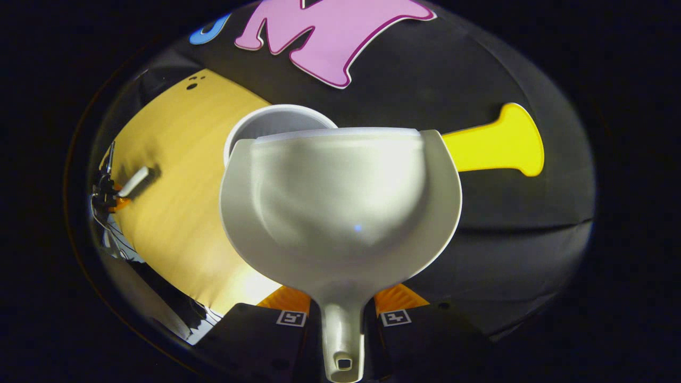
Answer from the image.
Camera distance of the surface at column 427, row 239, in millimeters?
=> roughly 128 mm
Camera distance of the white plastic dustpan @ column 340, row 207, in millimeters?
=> roughly 164 mm
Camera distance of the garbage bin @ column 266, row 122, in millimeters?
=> roughly 287 mm
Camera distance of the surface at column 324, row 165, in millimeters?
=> roughly 164 mm
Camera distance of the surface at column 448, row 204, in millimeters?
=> roughly 130 mm
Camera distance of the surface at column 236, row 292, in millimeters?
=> roughly 343 mm
